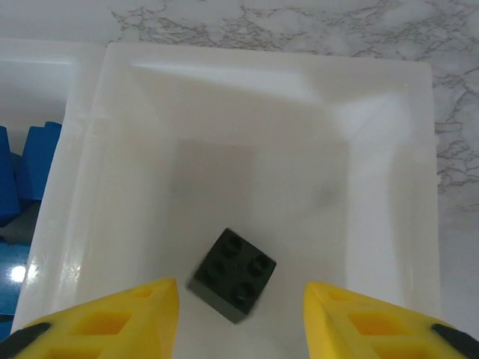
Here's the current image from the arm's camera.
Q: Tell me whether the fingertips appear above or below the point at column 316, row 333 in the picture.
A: above
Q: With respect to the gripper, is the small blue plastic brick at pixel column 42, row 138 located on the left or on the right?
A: left
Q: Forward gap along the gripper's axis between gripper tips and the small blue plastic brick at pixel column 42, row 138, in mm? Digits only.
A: 77
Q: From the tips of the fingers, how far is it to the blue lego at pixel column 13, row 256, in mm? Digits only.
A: 116
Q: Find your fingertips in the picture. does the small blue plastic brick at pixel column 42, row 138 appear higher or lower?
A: higher
